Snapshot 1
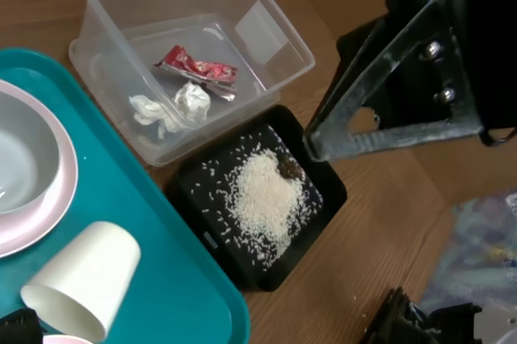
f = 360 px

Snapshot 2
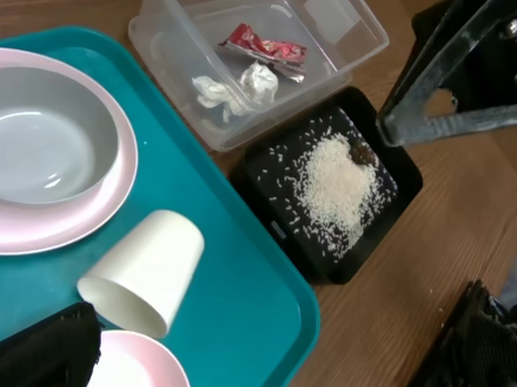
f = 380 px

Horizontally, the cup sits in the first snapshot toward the left.
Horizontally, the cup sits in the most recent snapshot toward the left.
